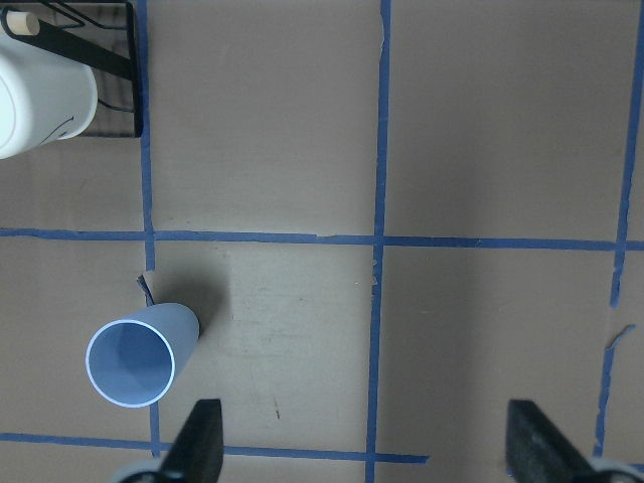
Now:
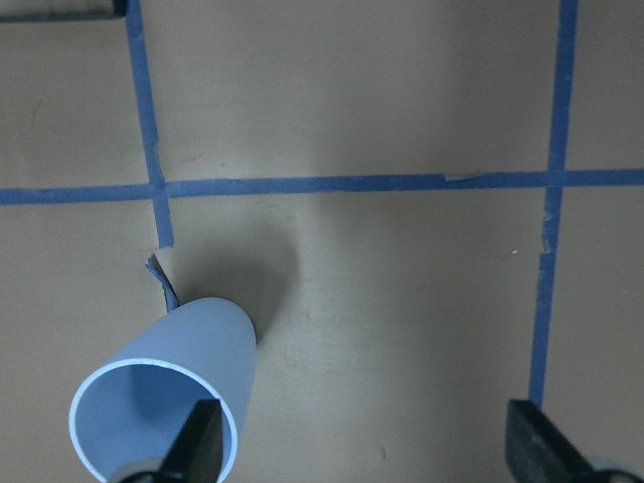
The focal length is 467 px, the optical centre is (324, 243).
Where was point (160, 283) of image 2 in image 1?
[144, 292]
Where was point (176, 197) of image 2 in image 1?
[159, 240]
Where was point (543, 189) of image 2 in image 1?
[372, 246]
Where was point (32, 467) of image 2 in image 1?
[44, 417]
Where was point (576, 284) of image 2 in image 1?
[395, 304]
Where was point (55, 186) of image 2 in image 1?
[88, 230]
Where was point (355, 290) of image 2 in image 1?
[263, 302]
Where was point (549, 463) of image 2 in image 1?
on the gripper
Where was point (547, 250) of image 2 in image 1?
[376, 282]
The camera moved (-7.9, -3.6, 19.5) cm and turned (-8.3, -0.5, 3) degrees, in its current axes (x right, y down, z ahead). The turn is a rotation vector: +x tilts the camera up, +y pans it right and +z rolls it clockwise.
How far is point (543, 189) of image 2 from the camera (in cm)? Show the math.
Same point in image 1: (372, 246)
Lens distortion: small
With the camera's turn undone = (372, 246) rotated by (8.3, 0.5, -3) degrees = (375, 175)
Parallax in x = 375 − 543 = -168 px
Pixels from centre = 375 − 324 = 51 px
Depth = (focal length × move right − pixels from centre × move ahead) / parallax = (467 × (-7.9) − 51 × 19.5) / (-168) = (-3689.3 − 994.5) / (-168) = -4683.8 / (-168) = 27.9 cm
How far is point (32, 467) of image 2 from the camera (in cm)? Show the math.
Same point in image 1: (44, 417)
Lens distortion: small
With the camera's turn undone = (44, 417) rotated by (8.3, 0.5, -3) degrees = (69, 356)
Parallax in y = 356 − 467 = -111 px
Pixels from centre = 356 − 243 = 113 px
Depth = (focal length × move down − pixels from centre × move ahead) / parallax = (467 × (-3.6) − 113 × 19.5) / (-111) = (-1681.2 − 2203.5) / (-111) = -3884.7 / (-111) = 35.0 cm
